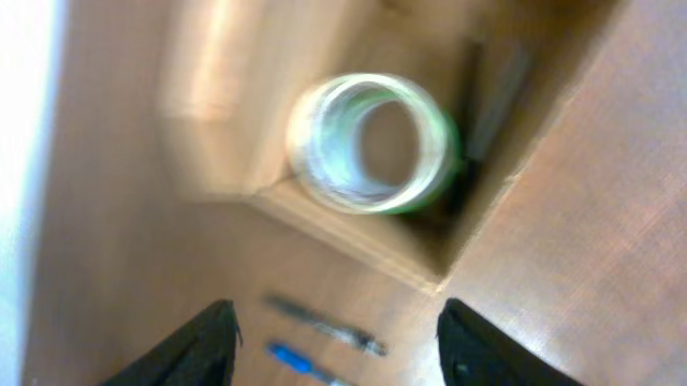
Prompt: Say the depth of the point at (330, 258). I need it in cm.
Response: 34.6 cm or so.

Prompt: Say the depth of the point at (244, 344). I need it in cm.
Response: 41.3 cm or so.

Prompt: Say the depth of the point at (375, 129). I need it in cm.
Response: 29.5 cm or so.

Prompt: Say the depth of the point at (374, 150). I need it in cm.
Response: 30.0 cm or so.

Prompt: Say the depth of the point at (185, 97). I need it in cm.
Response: 30.3 cm or so.

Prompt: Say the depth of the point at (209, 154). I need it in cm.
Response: 27.6 cm or so.

